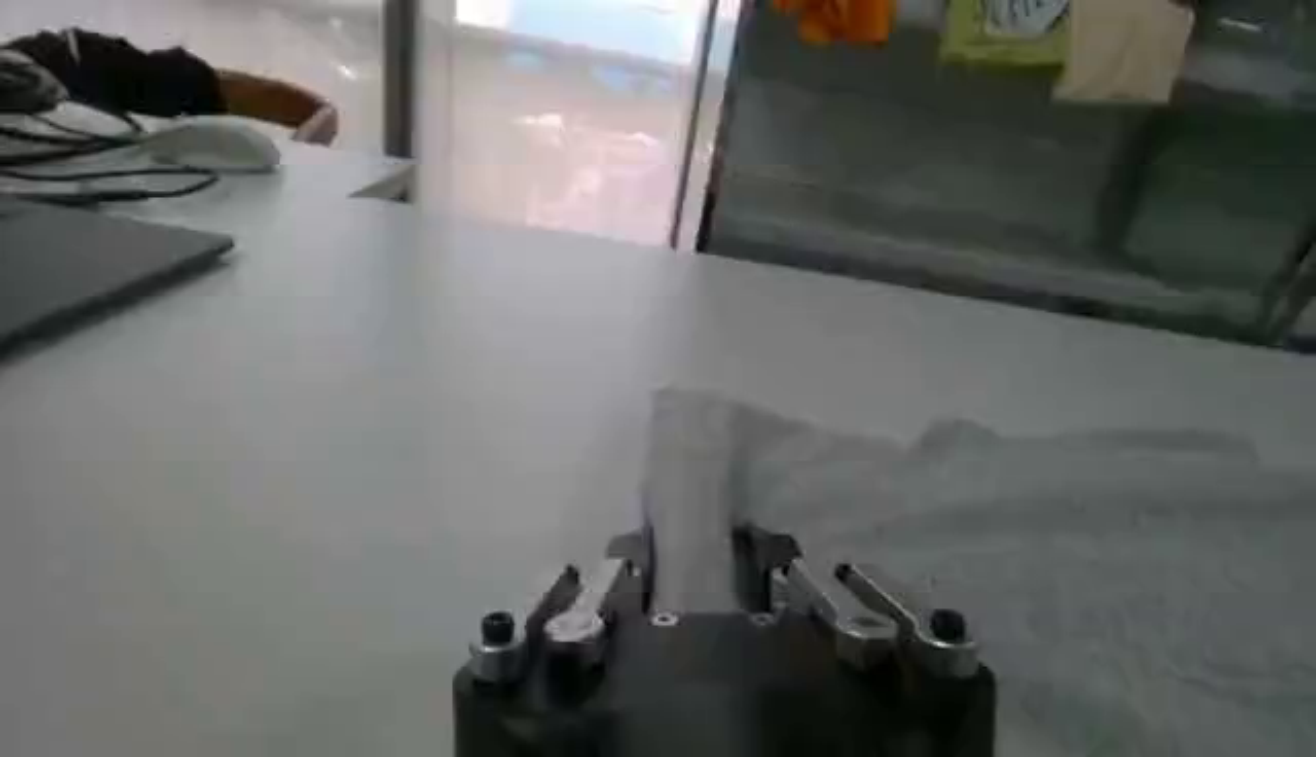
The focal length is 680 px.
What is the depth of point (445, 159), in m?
1.674
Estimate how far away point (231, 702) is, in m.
0.155
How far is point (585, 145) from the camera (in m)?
1.640
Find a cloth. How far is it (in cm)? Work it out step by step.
Pixel: (1107, 83)
Edge pixels: (1070, 51), (1185, 51)
Span in pixels = 1185 − 1070 = 115 px
Actual span ≈ 18.1 cm
Distance from the camera = focal length × actual span ÷ span in pixels = 680 × 18.1 ÷ 115 = 107.0 cm
